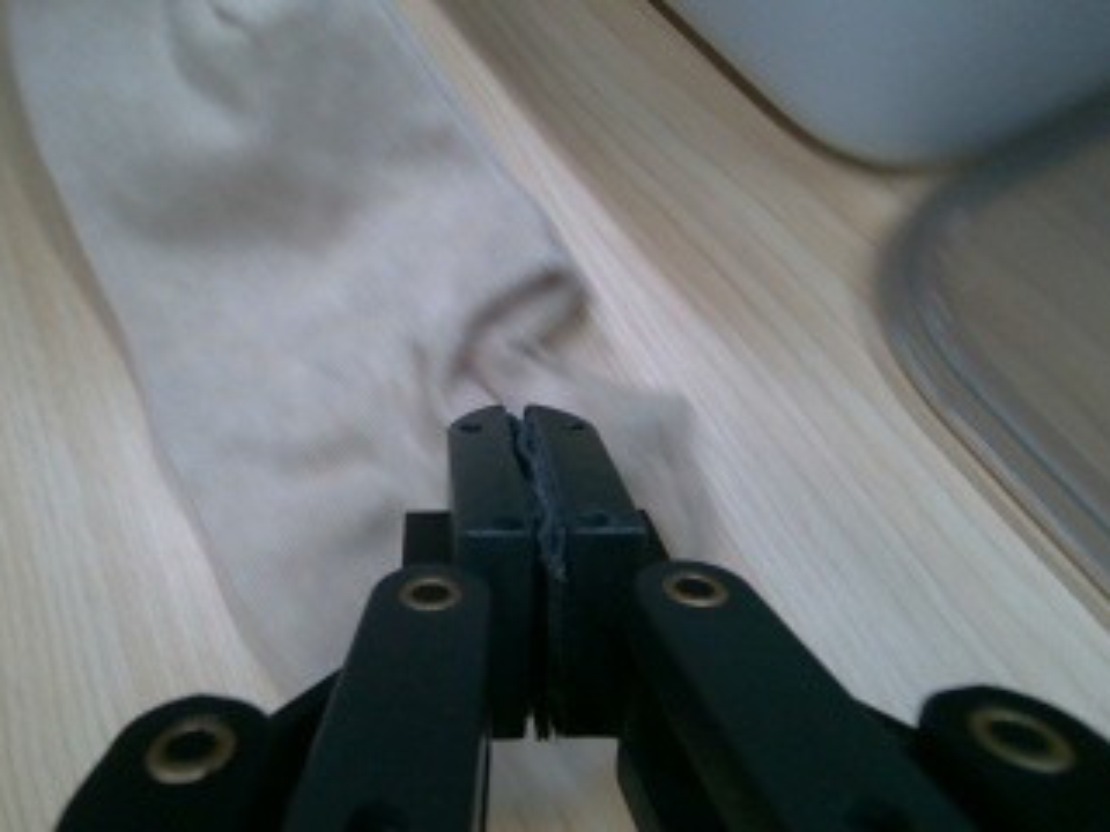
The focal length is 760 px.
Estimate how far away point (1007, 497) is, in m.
0.133
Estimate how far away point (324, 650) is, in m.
0.129
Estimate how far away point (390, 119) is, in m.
0.167
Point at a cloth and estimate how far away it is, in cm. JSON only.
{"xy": [341, 286], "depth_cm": 15.7}
